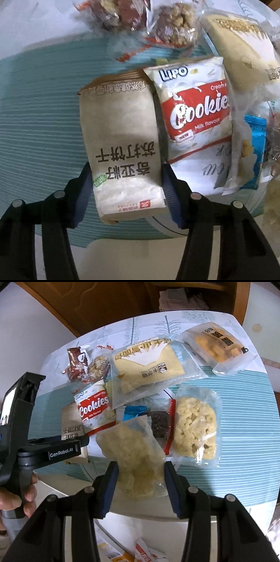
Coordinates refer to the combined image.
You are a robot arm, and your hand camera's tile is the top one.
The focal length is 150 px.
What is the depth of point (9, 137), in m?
0.127
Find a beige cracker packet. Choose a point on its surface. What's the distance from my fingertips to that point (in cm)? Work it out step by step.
Where the fingertips would meet: pixel (125, 168), depth: about 13.1 cm
Beige cracker packet: pixel (124, 144), depth: about 9.6 cm
Forward = object depth - fingertip depth = 9.6 - 13.1 = -3.5 cm
Right of the fingertips: about 0.0 cm
Down from the fingertips: about -2.5 cm
Distance = sqrt(forward^2 + right^2 + down^2) = sqrt((-3.5)^2 + 0.0^2 + (-2.5)^2) = 4.3 cm
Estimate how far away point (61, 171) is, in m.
0.121
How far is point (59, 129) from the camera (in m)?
0.122
